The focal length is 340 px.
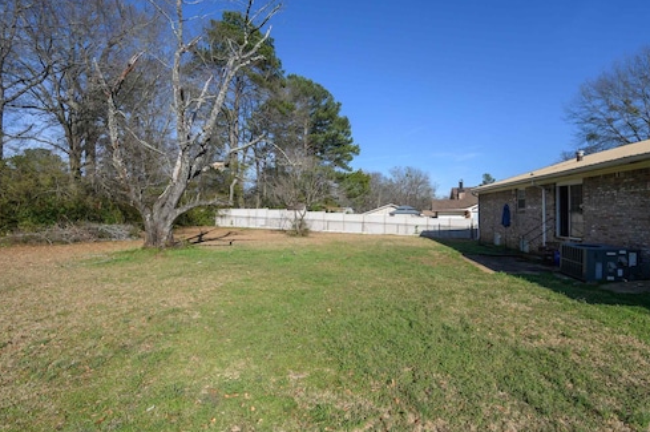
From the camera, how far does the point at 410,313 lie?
16.0 ft

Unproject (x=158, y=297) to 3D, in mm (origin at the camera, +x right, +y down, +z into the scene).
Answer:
(-2781, 1361, 5957)

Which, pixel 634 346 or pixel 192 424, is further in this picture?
pixel 634 346

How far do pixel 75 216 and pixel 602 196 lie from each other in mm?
18980

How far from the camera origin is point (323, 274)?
781 cm

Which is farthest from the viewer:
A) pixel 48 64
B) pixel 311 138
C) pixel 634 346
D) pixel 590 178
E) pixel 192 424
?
pixel 311 138

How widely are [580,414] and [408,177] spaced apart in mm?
51308

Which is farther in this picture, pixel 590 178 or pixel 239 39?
pixel 239 39

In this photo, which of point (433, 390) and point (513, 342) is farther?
point (513, 342)

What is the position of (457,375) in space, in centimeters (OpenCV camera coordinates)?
(123, 146, 306)

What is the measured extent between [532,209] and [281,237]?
12007 millimetres

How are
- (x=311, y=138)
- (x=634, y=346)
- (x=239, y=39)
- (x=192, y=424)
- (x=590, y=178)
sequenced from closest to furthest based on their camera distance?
(x=192, y=424), (x=634, y=346), (x=590, y=178), (x=239, y=39), (x=311, y=138)

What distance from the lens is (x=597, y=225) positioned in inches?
323

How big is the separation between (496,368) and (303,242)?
1270cm

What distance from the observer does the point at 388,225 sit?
22936 millimetres

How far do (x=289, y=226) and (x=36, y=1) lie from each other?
52.1 feet

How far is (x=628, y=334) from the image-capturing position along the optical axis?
3836 millimetres

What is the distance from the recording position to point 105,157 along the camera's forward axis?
16.9 metres

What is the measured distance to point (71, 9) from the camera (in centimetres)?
1489

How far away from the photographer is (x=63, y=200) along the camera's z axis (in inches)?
571

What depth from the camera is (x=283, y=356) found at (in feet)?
11.7

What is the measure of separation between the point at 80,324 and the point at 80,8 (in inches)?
646

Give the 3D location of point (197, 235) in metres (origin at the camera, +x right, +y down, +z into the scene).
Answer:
(-6.48, 0.99, 17.88)
